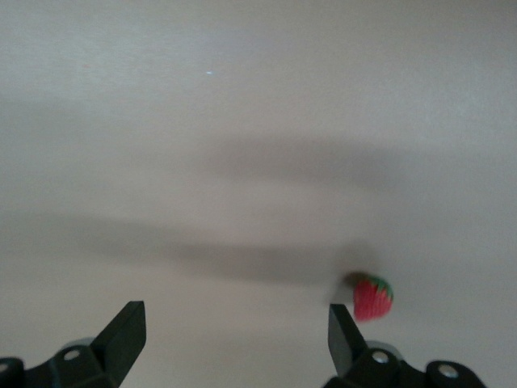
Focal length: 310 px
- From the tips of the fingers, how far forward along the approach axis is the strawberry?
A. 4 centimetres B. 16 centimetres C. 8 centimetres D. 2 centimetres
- C
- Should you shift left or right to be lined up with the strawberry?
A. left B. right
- B
